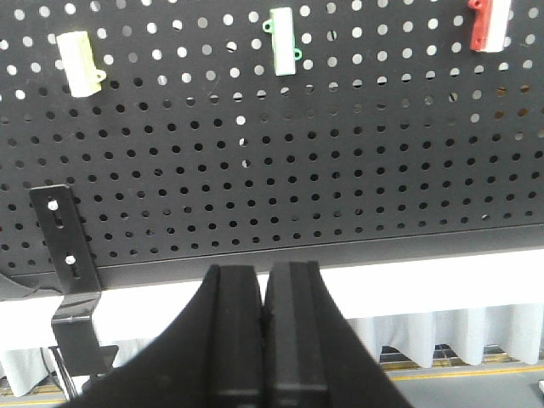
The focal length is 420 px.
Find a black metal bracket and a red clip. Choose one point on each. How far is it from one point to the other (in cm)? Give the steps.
Black metal bracket: pixel (83, 356), depth ≈ 32.5 cm
Red clip: pixel (480, 44), depth ≈ 26.2 cm
Offset across the image ≈ 34.9 cm
Depth offset = 32.5 - 26.2 = 6.3 cm
Straight-line distance = √(offset across the image² + depth offset²) = √(34.9² + 6.3²) = 35.5 cm
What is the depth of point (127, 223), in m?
0.32
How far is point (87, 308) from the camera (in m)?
0.32
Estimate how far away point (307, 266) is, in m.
0.11
